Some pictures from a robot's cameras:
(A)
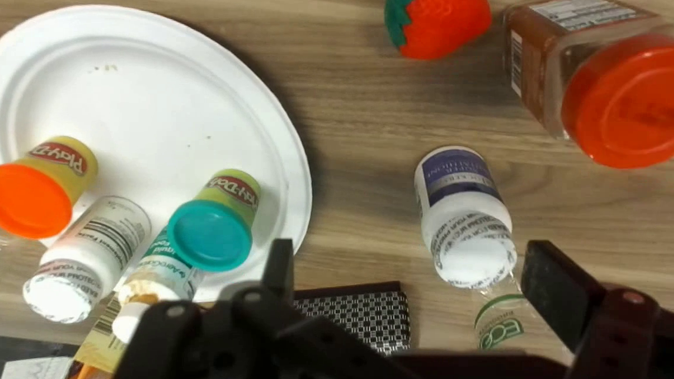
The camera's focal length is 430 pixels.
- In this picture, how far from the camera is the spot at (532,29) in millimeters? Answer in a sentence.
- The camera sees the spot at (532,29) at a depth of 192 mm.
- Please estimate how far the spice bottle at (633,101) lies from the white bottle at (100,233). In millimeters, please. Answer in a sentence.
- Taking depth into account, the spice bottle at (633,101) and the white bottle at (100,233) are 289 mm apart.
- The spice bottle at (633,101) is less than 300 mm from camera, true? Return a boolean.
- True
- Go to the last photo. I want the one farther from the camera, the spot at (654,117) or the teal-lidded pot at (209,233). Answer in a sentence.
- Checking the spot at (654,117) against the teal-lidded pot at (209,233), the farther from the camera turns out to be the teal-lidded pot at (209,233).
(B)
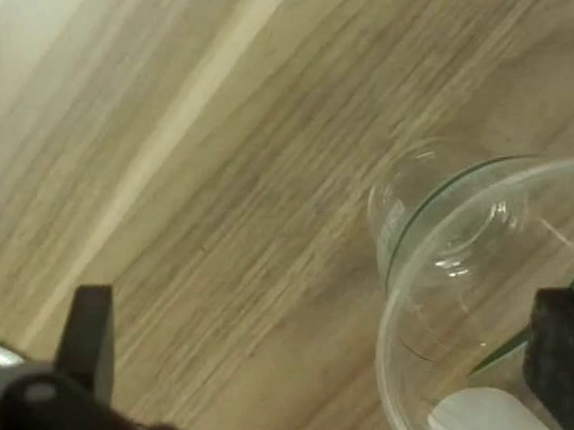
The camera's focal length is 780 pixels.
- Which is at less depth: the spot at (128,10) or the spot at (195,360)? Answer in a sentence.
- Of the spot at (128,10) and the spot at (195,360), the camera is closer to the spot at (128,10).
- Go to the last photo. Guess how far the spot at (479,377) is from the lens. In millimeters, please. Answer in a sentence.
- Seen from the camera, the spot at (479,377) lies at a depth of 329 mm.
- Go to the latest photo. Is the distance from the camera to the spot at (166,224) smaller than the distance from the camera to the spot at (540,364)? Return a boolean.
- False
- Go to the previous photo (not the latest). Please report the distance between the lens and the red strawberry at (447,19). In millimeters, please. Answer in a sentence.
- The red strawberry at (447,19) has a depth from the camera of 195 mm.
